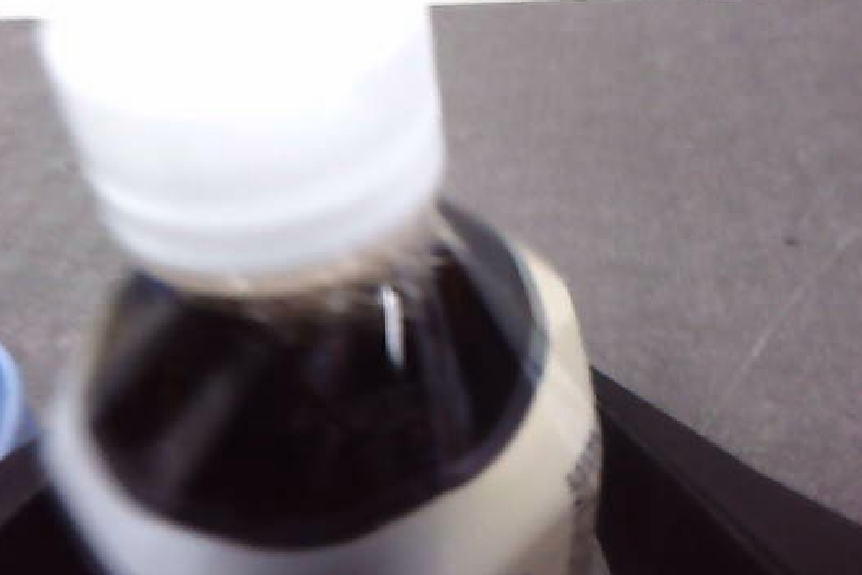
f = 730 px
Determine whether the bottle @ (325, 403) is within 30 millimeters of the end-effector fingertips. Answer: No.
